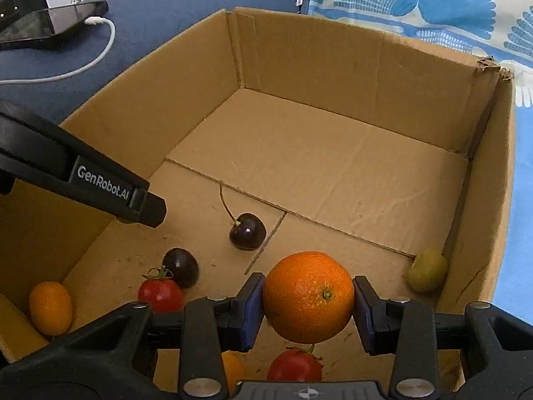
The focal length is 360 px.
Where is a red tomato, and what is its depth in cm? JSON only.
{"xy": [292, 365], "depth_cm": 18.3}
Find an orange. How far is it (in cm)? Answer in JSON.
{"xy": [308, 298], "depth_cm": 12.0}
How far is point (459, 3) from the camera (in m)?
0.479
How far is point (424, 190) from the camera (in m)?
0.297
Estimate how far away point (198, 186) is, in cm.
30.8
